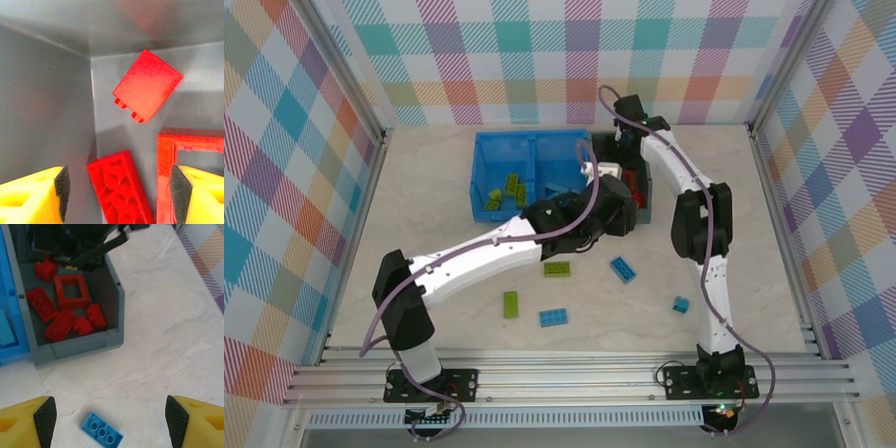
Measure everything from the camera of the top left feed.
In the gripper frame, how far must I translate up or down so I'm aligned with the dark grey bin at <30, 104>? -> Around 2.5 cm up, I think.
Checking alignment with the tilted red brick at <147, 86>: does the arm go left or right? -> For the tilted red brick at <147, 86>, it's right.
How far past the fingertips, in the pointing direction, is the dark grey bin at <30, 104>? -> That'd be 2.3 cm.
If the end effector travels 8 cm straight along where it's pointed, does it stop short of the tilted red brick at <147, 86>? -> Nope
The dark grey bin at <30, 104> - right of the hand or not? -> Nope
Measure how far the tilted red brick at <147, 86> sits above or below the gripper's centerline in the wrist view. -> Shift 2.1 cm up to line up.
